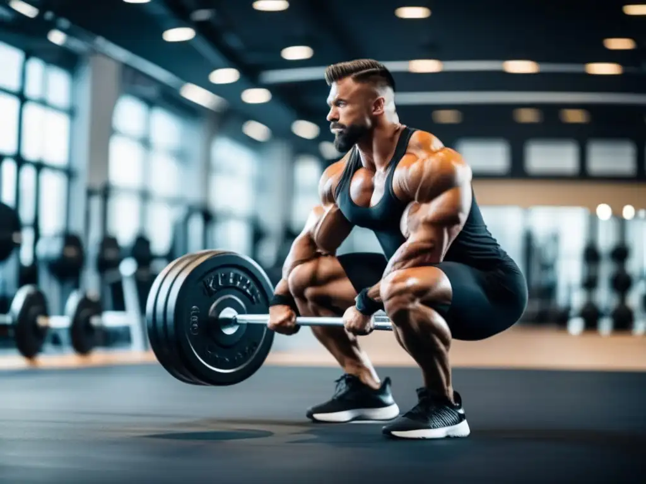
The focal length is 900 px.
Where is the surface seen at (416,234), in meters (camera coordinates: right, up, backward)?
(0.24, 0.02, -2.30)

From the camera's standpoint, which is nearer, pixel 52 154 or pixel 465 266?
pixel 465 266

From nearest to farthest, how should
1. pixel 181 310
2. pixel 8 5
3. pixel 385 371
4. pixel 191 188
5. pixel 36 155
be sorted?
pixel 181 310
pixel 385 371
pixel 8 5
pixel 36 155
pixel 191 188

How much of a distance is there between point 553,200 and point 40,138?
326 inches

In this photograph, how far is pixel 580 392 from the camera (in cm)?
396

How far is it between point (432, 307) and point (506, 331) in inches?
380

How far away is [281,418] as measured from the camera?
9.50 feet

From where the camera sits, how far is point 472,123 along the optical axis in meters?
12.7

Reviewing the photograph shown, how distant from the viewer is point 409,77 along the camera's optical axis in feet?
30.5

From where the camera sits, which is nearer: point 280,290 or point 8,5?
point 280,290

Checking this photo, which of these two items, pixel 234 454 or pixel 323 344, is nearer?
pixel 234 454

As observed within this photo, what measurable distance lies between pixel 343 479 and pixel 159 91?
893 cm

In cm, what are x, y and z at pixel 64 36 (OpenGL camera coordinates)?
(-226, 179, -790)

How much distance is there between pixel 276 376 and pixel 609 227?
988 centimetres

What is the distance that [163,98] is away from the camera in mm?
10477

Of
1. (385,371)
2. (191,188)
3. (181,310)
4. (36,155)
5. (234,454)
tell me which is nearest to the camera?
(234,454)

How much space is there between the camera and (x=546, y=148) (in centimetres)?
1375

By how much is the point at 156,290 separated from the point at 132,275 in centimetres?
502

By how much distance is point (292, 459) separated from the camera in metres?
2.00

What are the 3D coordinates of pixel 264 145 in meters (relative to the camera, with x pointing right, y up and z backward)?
(-0.94, 1.55, -14.61)

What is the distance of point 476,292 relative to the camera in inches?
94.3

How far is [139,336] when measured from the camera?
745 centimetres

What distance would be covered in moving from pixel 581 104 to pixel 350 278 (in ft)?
28.4
